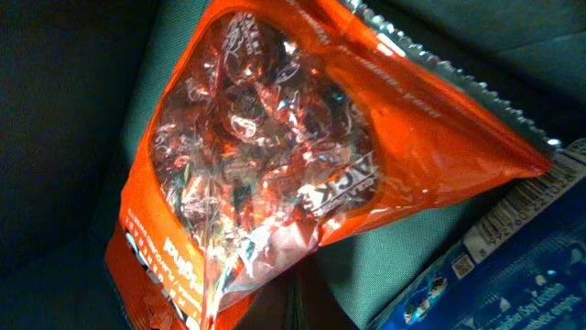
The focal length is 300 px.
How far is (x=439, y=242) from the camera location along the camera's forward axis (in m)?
0.12

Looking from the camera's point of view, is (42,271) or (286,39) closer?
(286,39)

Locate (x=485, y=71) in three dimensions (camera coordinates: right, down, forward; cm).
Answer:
(6.2, -2.9, 9.3)

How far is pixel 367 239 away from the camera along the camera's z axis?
4.98 inches

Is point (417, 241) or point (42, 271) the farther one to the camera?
point (42, 271)

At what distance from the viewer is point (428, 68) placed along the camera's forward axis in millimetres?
76

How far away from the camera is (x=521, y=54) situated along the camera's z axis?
0.293ft

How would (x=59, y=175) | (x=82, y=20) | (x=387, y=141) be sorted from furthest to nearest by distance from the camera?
(x=59, y=175) > (x=82, y=20) > (x=387, y=141)

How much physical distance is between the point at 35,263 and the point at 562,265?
20.8 cm

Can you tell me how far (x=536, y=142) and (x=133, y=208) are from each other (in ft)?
0.41

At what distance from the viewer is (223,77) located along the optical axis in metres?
0.09

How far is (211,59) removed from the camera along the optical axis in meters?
0.09

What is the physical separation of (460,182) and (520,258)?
3.2cm

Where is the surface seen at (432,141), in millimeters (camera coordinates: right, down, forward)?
(33, -5, 69)

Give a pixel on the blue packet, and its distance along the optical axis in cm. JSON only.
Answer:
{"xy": [494, 274], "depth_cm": 8.3}

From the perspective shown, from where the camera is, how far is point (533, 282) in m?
0.07

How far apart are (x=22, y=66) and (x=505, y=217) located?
164 mm

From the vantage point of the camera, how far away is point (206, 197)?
0.09 m
